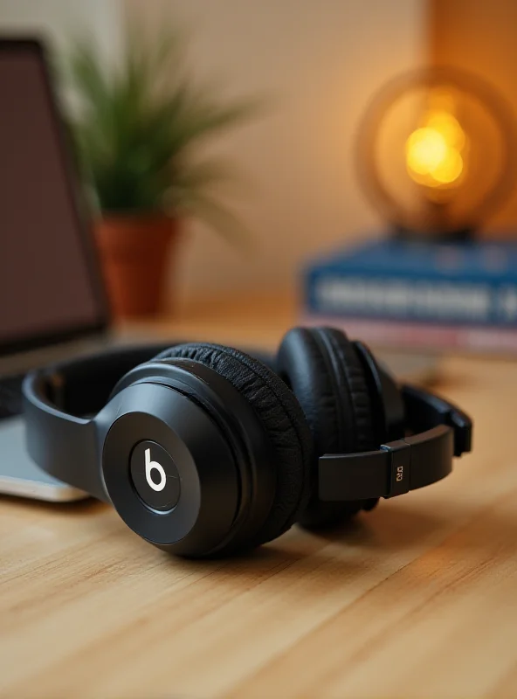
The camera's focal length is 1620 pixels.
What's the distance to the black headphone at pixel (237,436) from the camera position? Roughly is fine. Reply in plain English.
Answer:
The camera depth at the black headphone at pixel (237,436) is 26 inches.
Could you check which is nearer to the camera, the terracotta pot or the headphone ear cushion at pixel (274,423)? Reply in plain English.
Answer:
Of the terracotta pot and the headphone ear cushion at pixel (274,423), the shallower in depth is the headphone ear cushion.
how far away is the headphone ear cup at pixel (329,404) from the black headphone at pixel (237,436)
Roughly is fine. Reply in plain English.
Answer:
The 3D distance between the black headphone at pixel (237,436) and the headphone ear cup at pixel (329,404) comes to 2 inches.
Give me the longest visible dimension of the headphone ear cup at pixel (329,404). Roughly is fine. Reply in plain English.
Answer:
Judging from the image, the headphone ear cup at pixel (329,404) is about 3 inches long.
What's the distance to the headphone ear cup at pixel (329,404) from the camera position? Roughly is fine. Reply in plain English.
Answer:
Seen from the camera, the headphone ear cup at pixel (329,404) lies at a depth of 27 inches.
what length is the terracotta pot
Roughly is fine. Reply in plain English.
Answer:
Measured end to end, the terracotta pot is approximately 3 inches.
